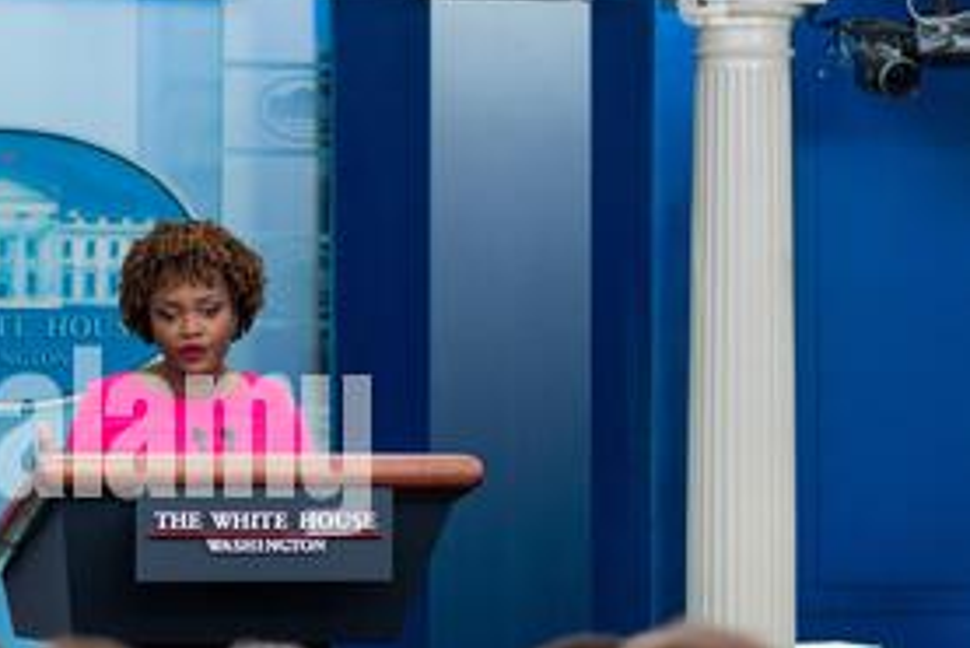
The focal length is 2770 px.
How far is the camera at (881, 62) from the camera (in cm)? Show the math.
Edges: (847, 57), (920, 57)
True span ~ 21.3 cm
Apparent span = 920 - 847 = 73 px
Depth = focal length * true span / apparent span = 2770 * 21.3 / 73 = 808.2 cm
